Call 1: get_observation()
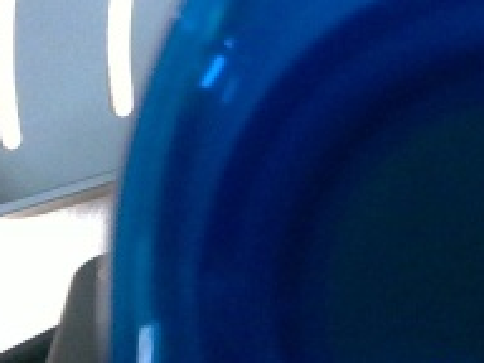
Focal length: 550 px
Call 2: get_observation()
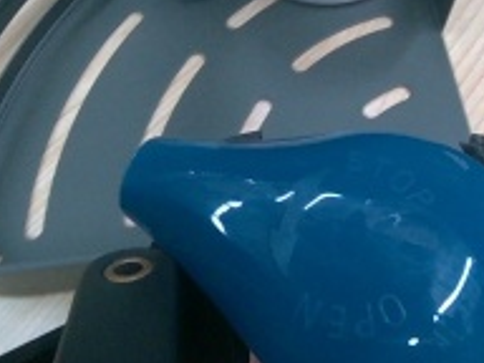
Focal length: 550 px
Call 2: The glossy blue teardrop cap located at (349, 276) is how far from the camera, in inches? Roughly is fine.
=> about 3 inches
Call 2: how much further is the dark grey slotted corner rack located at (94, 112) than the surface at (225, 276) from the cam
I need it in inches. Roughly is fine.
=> about 7 inches
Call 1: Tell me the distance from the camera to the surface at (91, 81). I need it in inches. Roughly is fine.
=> about 8 inches
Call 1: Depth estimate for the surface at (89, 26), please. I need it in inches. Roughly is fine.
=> about 8 inches
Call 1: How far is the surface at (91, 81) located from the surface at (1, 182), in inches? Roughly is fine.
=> about 2 inches
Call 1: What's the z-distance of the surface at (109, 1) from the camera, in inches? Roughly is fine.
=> about 8 inches
